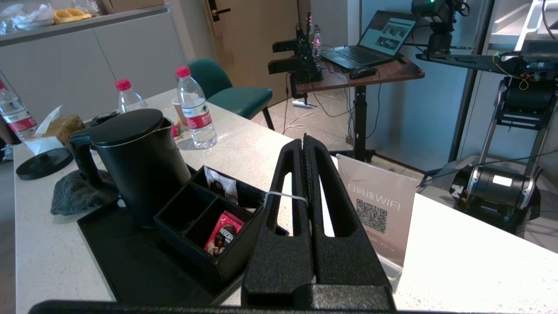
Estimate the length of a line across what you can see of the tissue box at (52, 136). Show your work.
True size ~ 16.9 cm
Edges: (33, 151), (79, 118)
Size in pixels = sqrt((79 - 33)**2 + (151 - 118)**2) = 57 px
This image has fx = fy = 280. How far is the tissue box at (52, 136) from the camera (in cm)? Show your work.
Depth = focal length * true size / size in pixels = 280 * 16.9 / 57 = 83.0 cm
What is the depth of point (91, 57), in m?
1.76
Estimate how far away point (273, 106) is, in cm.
292.5
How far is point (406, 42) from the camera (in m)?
1.22
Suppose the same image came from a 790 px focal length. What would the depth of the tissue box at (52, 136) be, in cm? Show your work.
Depth = focal length * true size / size in pixels = 790 * 16.9 / 57 = 234.2 cm
